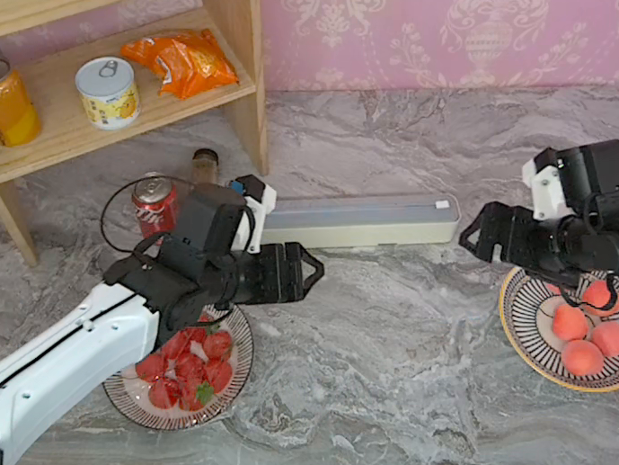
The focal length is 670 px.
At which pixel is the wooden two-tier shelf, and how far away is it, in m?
(140, 14), 1.128 m
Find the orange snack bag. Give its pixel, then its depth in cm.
(192, 64), 91.0 cm
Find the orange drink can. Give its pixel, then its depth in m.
(4, 104), 0.809 m
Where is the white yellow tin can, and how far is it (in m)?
(105, 86), 0.868 m
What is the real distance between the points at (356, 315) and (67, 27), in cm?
68.8
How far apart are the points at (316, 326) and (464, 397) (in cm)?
21.7
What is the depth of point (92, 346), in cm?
52.7
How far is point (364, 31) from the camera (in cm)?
115.8
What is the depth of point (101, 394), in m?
0.89
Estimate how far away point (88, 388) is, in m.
0.53
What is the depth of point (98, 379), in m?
0.54
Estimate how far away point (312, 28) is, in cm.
114.8
